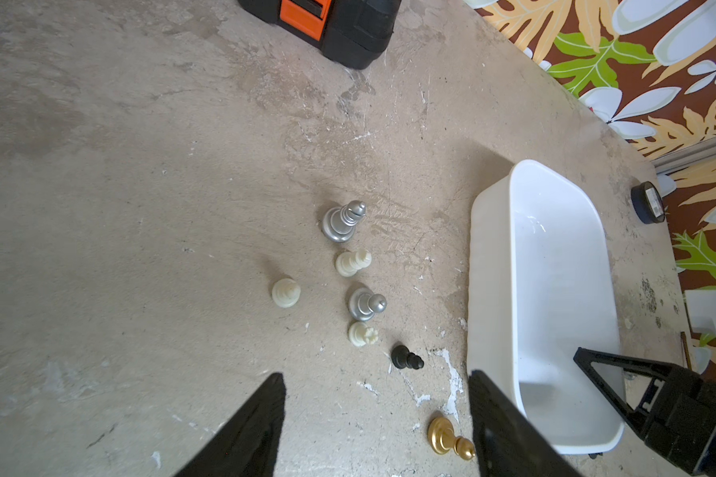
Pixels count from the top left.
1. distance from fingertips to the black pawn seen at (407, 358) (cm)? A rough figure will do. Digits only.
13
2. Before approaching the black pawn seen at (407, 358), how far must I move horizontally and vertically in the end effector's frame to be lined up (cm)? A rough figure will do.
2 to the right and 9 down
